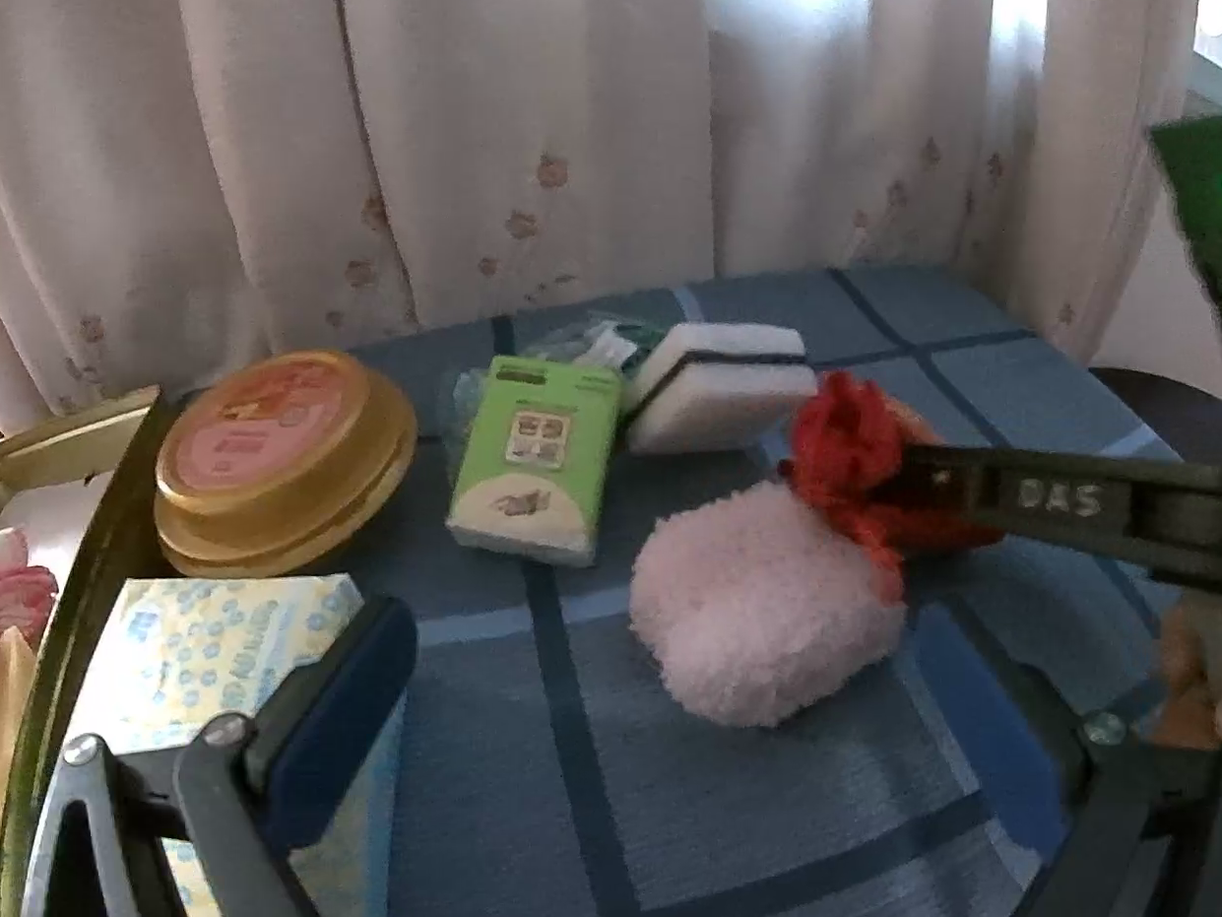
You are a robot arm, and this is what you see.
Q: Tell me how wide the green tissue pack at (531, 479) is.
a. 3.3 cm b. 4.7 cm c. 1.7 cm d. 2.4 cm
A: b. 4.7 cm
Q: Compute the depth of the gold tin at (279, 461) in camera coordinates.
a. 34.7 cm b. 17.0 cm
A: b. 17.0 cm
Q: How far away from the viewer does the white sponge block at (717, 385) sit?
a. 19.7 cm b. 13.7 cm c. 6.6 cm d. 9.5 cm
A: a. 19.7 cm
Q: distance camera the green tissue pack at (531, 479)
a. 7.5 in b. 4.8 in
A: a. 7.5 in
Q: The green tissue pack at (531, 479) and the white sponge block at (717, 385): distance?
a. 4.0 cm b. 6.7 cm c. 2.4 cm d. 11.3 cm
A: b. 6.7 cm
